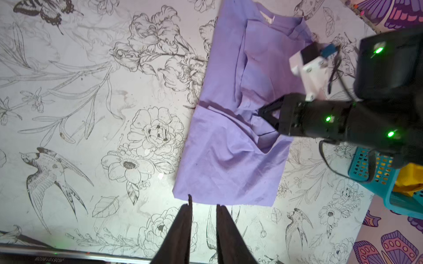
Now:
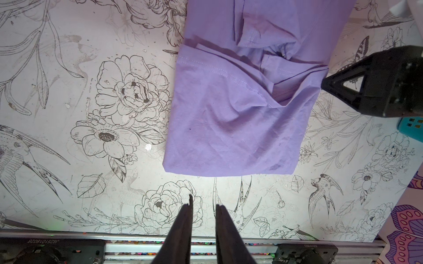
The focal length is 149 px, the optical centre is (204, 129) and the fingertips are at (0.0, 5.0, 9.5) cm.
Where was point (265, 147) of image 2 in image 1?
[252, 182]
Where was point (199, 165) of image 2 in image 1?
[201, 194]
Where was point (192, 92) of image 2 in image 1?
[201, 137]
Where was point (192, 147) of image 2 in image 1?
[196, 178]
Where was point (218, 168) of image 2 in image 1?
[215, 197]
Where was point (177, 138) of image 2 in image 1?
[187, 170]
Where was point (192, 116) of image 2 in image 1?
[199, 154]
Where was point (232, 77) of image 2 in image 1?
[230, 128]
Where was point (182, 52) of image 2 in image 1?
[198, 110]
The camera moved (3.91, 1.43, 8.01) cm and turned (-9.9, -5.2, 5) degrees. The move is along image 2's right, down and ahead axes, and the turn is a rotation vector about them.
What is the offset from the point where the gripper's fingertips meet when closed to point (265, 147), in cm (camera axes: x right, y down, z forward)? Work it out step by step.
In image 1: (252, 182)
Lens distortion: small
Without the rotation = (252, 182) rotated by (9.9, 5.2, -5) degrees = (268, 151)
Shift in y = 151 - 147 = 4 px, too small to triangulate
Estimated depth ≈ 25.4 cm
Right of the camera ≈ 10.4 cm
Down from the camera ≈ 2.9 cm
From the fingertips = (right, down, depth) - fingertips = (10.4, 2.9, 25.4) - (0.0, 5.0, 9.5) = (10.4, -2.1, 15.9) cm
Between the fingers? no
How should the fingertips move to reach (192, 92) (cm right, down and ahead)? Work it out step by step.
In image 1: (201, 137)
Lens distortion: small
Without the rotation = (201, 137) rotated by (9.9, 5.2, -5) degrees = (214, 111)
Shift in x = 214 - 192 = 22 px
Pixels from centre = 214 - 204 = 10 px
Depth = (focal length · move right - pixels from centre · move ahead) / shift = (149 · 3.91 - 10 · 8.01) / 22 = (582.59 - 80.1) / 22 = 502.49 / 22 = 22.8 cm
Right of the camera ≈ -1.9 cm
Down from the camera ≈ -5.4 cm
From the fingertips = (right, down, depth) - fingertips = (-1.9, -5.4, 22.8) - (0.0, 5.0, 9.5) = (-1.9, -10.4, 13.3) cm
Between the fingers? no
